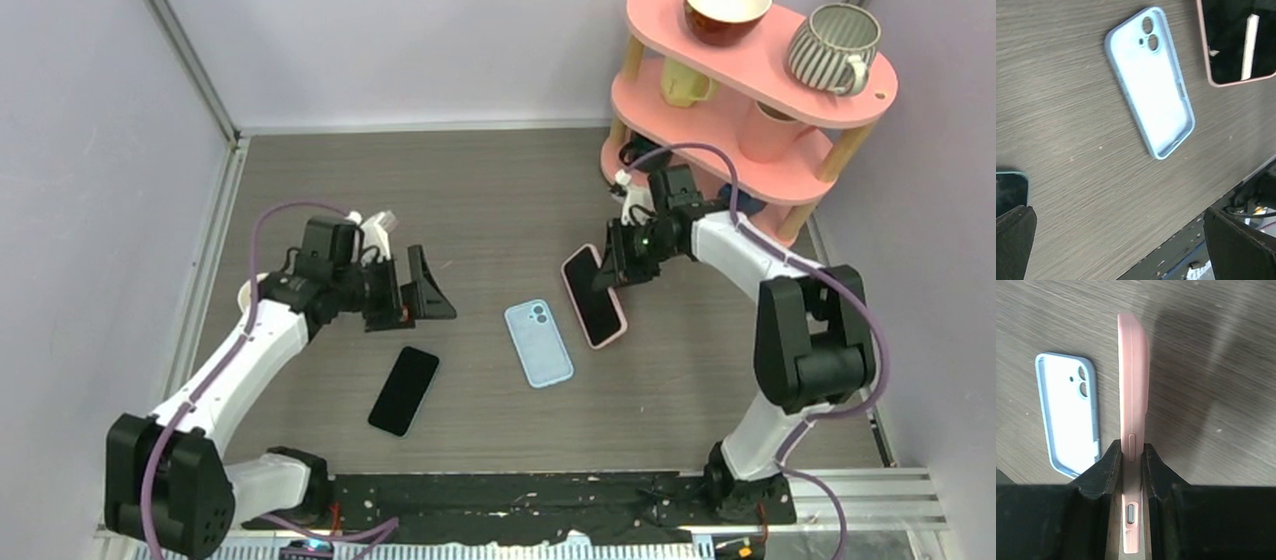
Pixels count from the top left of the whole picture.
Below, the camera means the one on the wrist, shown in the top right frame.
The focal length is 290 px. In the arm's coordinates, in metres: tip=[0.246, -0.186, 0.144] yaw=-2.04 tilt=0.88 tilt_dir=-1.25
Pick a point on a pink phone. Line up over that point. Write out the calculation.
Pink phone: at (1240, 40)
Spot straight below the gripper: (1018, 163)
Error right in the image ≈ 0.245 m
Error up in the image ≈ 0.112 m
Image right, in the arm's axes = (cos(yaw), sin(yaw)) = (cos(-2.04), sin(-2.04)) = (-0.452, -0.892)
Image up, in the arm's axes = (-sin(yaw), cos(yaw)) = (0.892, -0.452)
Move = error right × image right + error up × image up = 0.245 × (-0.452, -0.892) + 0.112 × (0.892, -0.452) = (-0.011, -0.269) m
New position = tip + move = (0.246, -0.186) + (-0.011, -0.269) = (0.235, -0.455) m
Length of the move = √((-0.011)² + (-0.269)²) = 0.269 m
Lined up before the move (within 0.02 m)? 0.269 ≥ 0.02, so no
